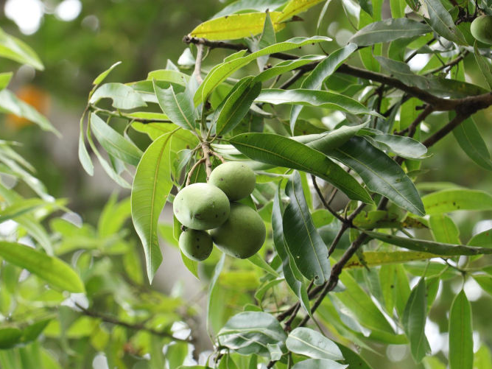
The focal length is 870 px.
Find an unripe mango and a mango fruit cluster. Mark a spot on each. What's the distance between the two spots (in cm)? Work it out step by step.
Unripe mango: at (240, 232), depth ~ 91.0 cm
Mango fruit cluster: at (219, 214), depth ~ 88.4 cm
Offset in the image plane ~ 2.9 cm
Depth offset = 91.0 - 88.4 = 2.6 cm
Total distance = sqrt(offset in the image plane**2 + depth offset**2) = sqrt(2.9**2 + 2.6**2) = 3.9 cm
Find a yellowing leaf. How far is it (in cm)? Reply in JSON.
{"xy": [236, 26], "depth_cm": 111.6}
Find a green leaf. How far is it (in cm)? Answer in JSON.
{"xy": [152, 197], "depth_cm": 97.5}
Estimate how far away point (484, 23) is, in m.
0.973
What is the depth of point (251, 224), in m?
0.915
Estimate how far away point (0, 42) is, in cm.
148.4
